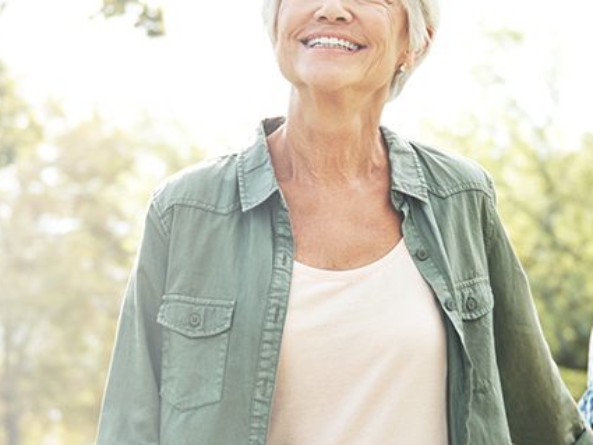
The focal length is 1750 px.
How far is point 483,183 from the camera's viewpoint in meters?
3.44

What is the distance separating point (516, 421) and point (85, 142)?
125 feet

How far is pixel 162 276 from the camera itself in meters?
3.19

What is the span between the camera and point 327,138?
3318 mm

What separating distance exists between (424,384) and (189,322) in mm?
433

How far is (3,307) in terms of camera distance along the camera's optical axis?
139ft

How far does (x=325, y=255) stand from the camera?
10.5 ft

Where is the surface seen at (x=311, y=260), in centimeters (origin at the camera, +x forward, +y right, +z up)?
(318, 3, -7)

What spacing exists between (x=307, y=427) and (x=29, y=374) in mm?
41616

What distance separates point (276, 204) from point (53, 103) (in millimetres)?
37517

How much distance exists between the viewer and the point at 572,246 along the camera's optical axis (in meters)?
36.6

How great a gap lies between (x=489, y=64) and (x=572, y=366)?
656 cm

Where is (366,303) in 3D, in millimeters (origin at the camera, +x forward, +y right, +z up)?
(3126, 124, -144)

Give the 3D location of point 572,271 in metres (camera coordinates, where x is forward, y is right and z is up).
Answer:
(36.11, 5.63, -1.00)

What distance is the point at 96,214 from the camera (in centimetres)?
4154

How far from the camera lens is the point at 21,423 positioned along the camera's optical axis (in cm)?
4656

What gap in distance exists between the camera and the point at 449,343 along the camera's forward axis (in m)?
3.16
